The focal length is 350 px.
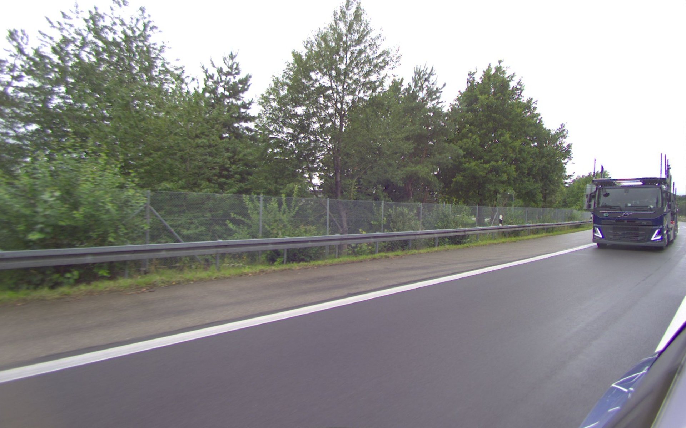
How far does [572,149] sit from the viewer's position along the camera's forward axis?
3486 centimetres

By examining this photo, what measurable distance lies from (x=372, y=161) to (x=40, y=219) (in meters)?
17.2

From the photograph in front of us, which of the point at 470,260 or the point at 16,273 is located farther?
the point at 470,260

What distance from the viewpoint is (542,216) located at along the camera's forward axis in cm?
2701

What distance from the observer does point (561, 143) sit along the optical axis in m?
35.6

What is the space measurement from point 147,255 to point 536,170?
3249cm

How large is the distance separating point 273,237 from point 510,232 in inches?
631

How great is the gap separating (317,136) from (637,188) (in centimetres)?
1468

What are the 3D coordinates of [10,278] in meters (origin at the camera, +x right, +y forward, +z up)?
(-6.08, 6.58, -1.23)

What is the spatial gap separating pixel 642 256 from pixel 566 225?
65.5 ft

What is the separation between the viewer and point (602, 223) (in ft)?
51.2

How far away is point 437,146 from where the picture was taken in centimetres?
2063

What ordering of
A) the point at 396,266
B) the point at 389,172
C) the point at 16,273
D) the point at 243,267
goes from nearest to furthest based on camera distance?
the point at 16,273 → the point at 243,267 → the point at 396,266 → the point at 389,172

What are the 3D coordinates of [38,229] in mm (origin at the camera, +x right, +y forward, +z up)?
(-5560, 6576, -345)

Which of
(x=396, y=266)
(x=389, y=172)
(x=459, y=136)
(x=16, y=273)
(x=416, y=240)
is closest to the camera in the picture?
(x=16, y=273)

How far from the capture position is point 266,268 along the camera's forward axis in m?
8.89

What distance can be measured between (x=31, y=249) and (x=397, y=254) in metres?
9.69

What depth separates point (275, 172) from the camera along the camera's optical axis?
597 inches

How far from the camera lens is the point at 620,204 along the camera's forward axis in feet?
49.9

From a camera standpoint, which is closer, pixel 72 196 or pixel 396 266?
pixel 72 196

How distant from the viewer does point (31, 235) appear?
19.2ft

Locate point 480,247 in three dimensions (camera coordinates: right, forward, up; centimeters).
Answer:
(608, 1520, -156)

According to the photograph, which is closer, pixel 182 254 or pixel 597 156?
pixel 182 254
